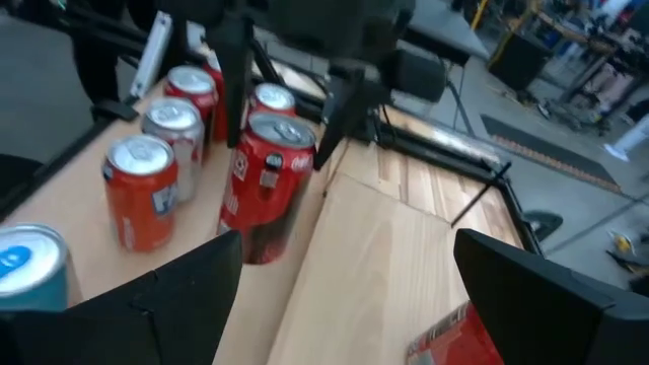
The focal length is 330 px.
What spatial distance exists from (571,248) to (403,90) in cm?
254.5

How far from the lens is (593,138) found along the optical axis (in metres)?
3.893

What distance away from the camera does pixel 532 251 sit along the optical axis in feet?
1.921

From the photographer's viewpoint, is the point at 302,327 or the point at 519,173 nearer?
the point at 302,327

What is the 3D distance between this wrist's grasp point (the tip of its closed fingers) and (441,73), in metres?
0.155

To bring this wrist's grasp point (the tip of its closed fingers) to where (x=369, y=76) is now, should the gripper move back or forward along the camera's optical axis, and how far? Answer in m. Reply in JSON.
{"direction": "forward", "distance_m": 0.108}

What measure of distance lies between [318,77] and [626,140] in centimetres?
441.0

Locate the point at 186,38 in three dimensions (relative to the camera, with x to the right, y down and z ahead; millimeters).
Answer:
(-249, -268, 595)

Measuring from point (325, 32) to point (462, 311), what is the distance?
0.802ft

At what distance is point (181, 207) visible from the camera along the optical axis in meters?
0.422

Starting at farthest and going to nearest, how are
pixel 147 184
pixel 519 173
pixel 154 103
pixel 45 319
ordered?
1. pixel 519 173
2. pixel 154 103
3. pixel 147 184
4. pixel 45 319

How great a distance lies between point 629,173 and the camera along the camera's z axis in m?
3.451

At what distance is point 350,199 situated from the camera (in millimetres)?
473

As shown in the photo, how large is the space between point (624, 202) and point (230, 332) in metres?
3.796

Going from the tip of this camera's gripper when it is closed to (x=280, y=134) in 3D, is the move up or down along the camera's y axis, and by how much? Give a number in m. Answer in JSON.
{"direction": "up", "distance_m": 0.055}

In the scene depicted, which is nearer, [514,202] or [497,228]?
[497,228]

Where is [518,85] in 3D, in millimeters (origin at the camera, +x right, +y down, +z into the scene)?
(2457, -1238, 4061)

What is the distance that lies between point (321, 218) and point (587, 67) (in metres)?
4.954

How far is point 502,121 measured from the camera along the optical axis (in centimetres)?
330.9

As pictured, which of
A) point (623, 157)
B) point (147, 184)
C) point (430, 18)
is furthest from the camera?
point (623, 157)

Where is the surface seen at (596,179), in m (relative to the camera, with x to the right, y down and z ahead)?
(2.595, -0.045, 3.062)

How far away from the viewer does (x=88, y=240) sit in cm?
35.3

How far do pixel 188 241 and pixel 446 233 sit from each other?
36.3 centimetres

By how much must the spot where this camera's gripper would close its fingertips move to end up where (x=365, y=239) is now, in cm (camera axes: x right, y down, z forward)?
(4.6, 5.3, 31.9)

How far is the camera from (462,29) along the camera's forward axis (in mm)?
1067

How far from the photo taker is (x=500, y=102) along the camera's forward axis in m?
3.678

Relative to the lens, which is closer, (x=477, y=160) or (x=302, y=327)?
(x=302, y=327)
